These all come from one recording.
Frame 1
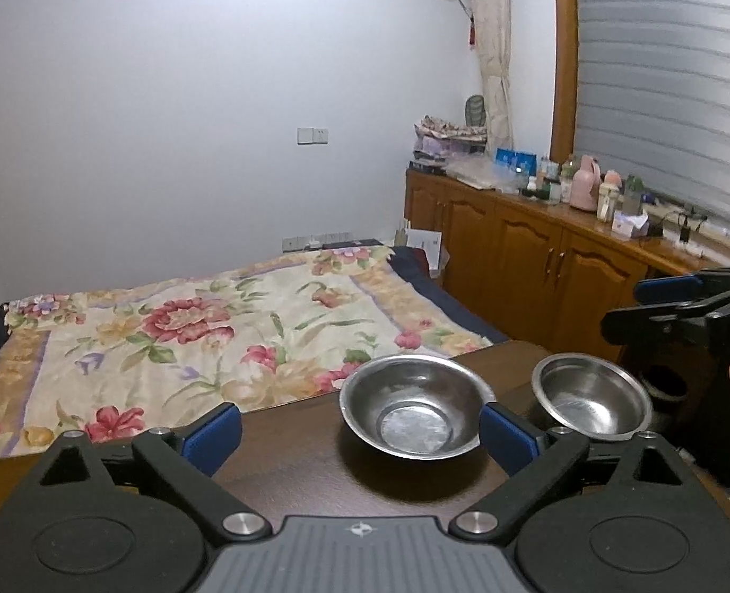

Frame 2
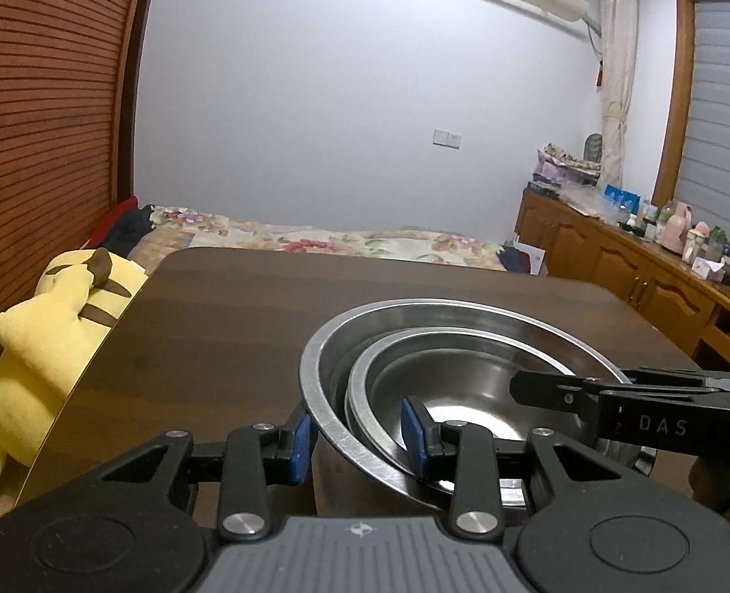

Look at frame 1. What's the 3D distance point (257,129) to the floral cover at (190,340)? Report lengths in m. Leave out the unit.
1.32
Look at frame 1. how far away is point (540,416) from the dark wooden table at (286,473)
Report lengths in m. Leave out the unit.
0.23
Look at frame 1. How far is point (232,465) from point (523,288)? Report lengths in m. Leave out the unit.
1.52
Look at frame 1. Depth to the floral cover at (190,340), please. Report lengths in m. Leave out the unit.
0.92
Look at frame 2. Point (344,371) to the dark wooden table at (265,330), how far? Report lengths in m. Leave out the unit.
0.15
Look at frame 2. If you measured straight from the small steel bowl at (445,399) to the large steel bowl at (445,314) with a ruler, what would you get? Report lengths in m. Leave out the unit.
0.05
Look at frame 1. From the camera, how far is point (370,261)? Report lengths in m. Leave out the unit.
1.41
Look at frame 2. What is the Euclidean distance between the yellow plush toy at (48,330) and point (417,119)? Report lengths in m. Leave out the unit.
2.13
